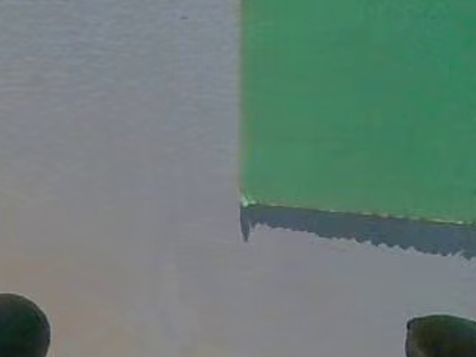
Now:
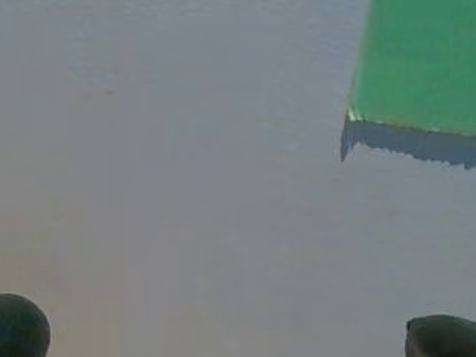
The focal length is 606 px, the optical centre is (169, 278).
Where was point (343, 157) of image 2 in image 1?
[246, 234]
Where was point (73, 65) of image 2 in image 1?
out of view
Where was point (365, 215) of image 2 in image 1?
[278, 292]
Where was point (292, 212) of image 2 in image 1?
[205, 292]
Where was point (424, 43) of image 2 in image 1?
[306, 127]
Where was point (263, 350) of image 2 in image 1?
out of view
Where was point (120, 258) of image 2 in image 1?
hidden
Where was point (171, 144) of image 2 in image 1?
[70, 232]
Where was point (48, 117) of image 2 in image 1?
out of view
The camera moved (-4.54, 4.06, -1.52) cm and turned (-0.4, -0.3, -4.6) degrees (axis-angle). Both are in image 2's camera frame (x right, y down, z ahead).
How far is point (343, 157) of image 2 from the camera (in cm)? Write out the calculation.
Match in image 1: (246, 234)
Lens distortion: small
Corrected for the turn = (246, 234) rotated by (0.4, 0.3, 4.6) degrees = (253, 236)
Shift in x = 253 − 343 = -90 px
Pixels from centre = 253 − 169 = 84 px
Depth = (focal length × move right − pixels from centre × move ahead) / shift = (606 × (-4.54) − 84 × (-1.52)) / (-90) = (-2751.24 − (-127.68)) / (-90) = -2623.56 / (-90) = 29.2 cm
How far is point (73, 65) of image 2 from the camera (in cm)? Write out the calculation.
Match in image 1: out of view, so can't triangulate
Depth ≈ 29.6 cm
